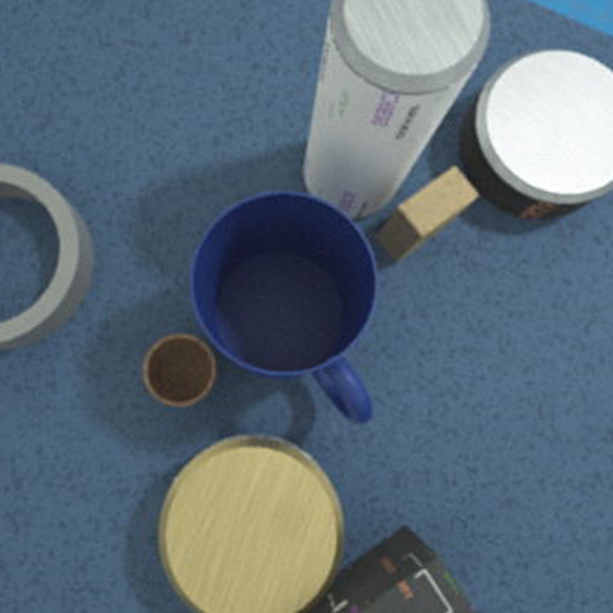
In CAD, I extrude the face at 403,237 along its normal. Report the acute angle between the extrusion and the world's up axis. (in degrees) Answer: Roughly 90 deg.
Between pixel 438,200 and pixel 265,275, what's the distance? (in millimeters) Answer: Roughly 96 mm.
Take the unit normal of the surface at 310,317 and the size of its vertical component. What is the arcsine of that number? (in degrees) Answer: Roughly 90 deg.
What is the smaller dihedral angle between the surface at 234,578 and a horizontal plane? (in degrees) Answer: Roughly 0 deg.
